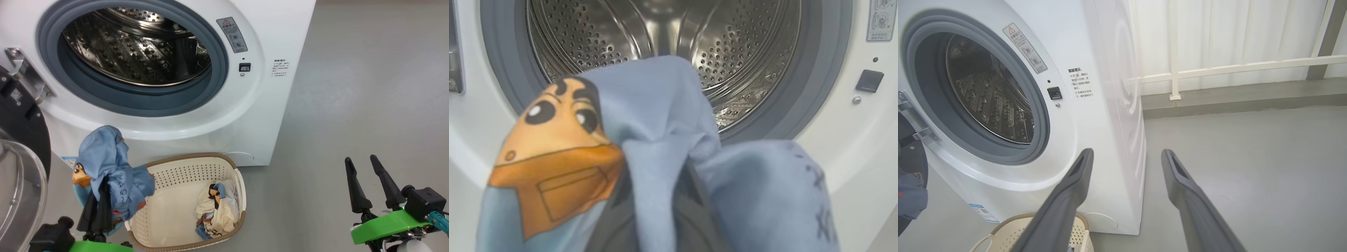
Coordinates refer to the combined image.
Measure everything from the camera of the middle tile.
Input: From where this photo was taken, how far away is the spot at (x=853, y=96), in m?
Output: Around 0.345 m.
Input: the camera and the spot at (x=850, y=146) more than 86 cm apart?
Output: nope
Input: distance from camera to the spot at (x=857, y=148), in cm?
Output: 37.0 cm, roughly.
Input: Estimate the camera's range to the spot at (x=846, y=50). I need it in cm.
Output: The camera is 31.8 cm from the spot at (x=846, y=50).
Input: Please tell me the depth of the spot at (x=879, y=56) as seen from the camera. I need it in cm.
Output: I'd say 32.2 cm.
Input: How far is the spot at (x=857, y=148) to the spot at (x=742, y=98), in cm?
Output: Roughly 13.0 cm in a straight line.
